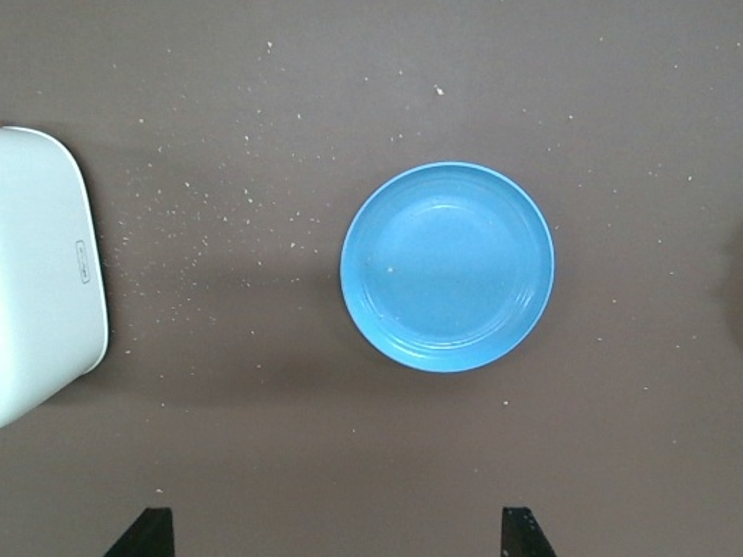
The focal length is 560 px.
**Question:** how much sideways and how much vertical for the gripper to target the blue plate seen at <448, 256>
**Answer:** Right 7.9 centimeters / up 8.0 centimeters.

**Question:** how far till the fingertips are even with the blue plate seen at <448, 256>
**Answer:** Roughly 37.2 centimeters.

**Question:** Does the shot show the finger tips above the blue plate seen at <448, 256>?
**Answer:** No.

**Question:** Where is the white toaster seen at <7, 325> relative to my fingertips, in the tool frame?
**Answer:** Left 24.8 centimeters / up 3.1 centimeters / forward 22.6 centimeters.

